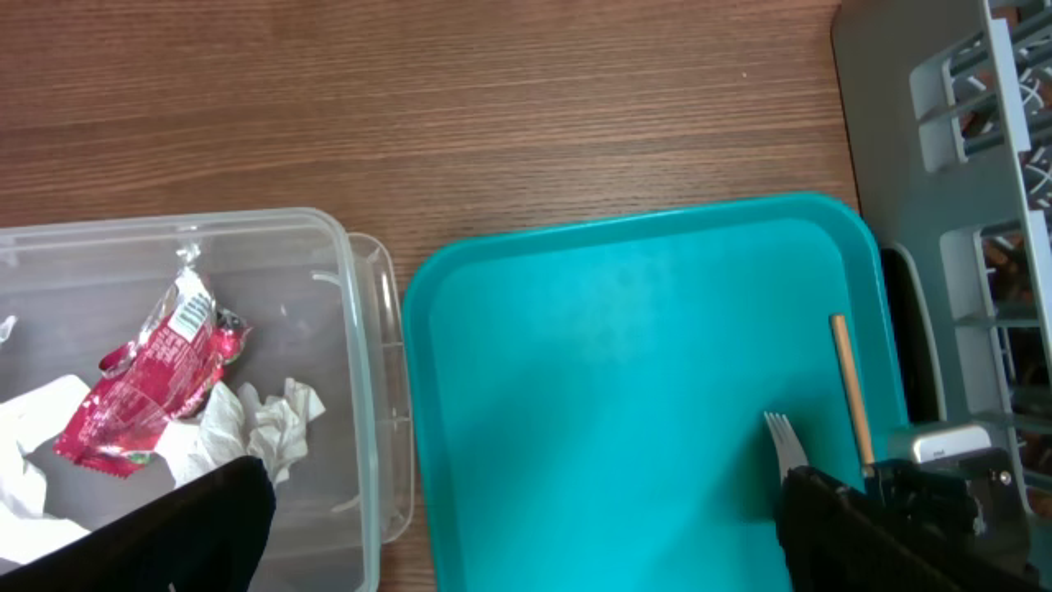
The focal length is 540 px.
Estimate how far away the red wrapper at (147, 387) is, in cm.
31.2
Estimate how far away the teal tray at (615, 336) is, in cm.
33.8
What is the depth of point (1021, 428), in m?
0.270
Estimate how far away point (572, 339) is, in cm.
34.1
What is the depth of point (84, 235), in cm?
23.9
